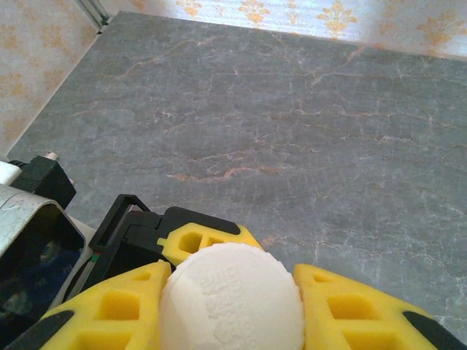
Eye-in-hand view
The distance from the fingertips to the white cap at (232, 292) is 2 cm.
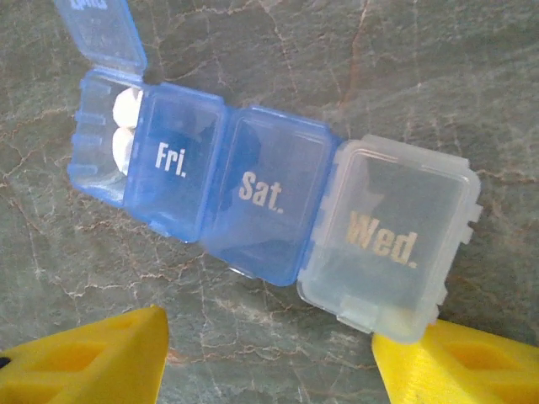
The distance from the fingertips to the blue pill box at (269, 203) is 4 cm.
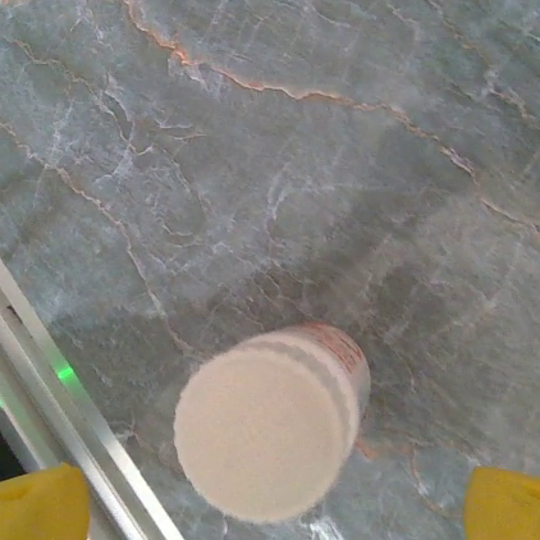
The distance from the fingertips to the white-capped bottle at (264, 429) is 2 cm.
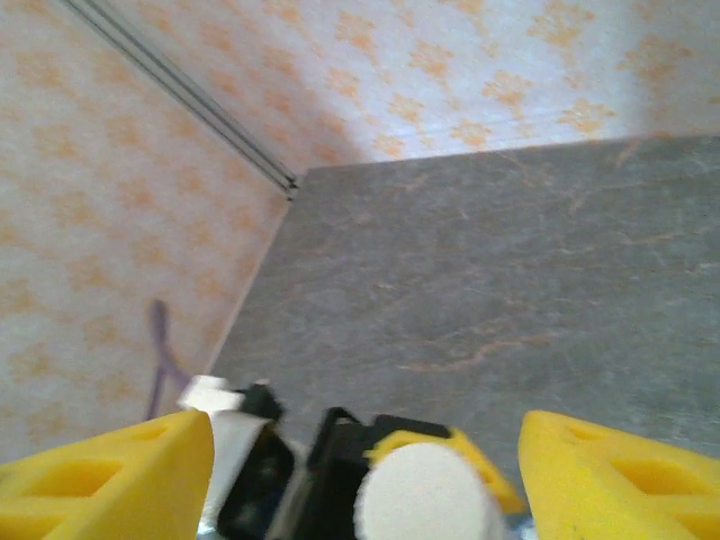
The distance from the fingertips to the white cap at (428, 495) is 6 cm.
